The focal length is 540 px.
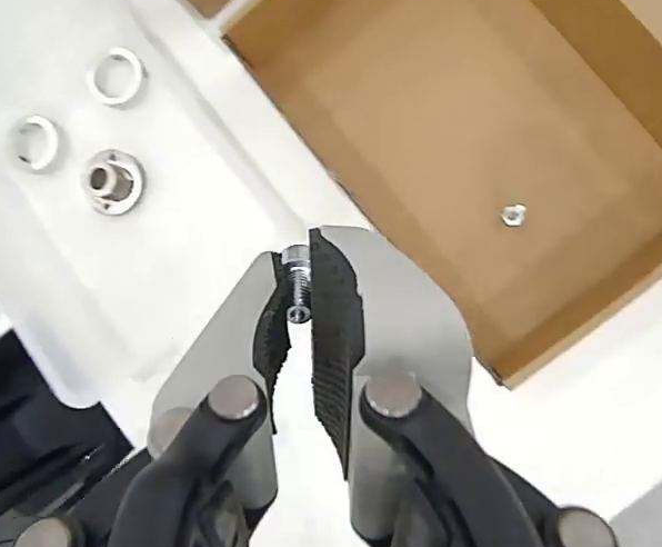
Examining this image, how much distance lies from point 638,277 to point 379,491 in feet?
1.041

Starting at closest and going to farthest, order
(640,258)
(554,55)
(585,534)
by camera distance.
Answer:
1. (585,534)
2. (640,258)
3. (554,55)

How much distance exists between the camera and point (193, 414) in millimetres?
86

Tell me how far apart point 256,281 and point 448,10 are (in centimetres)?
38.1

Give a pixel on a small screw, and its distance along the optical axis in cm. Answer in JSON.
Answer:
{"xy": [296, 265], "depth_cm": 12.9}

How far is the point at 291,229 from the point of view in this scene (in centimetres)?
44.0

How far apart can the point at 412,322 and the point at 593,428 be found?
36.3 centimetres

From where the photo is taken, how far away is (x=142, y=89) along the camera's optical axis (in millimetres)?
462

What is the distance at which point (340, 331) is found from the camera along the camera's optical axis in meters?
0.114

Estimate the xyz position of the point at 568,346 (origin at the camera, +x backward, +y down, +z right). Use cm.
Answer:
(-33.6, 4.7, 14.9)

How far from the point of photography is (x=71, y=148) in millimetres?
473

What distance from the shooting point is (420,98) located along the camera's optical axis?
1.378 ft

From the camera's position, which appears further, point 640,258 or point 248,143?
point 248,143

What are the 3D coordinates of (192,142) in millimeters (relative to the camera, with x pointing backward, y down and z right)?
(-454, -109, -120)

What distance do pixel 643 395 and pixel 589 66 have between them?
0.254 metres

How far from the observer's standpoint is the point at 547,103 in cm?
40.4

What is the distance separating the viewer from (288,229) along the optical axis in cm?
44.1

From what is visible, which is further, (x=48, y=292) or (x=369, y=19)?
(x=48, y=292)
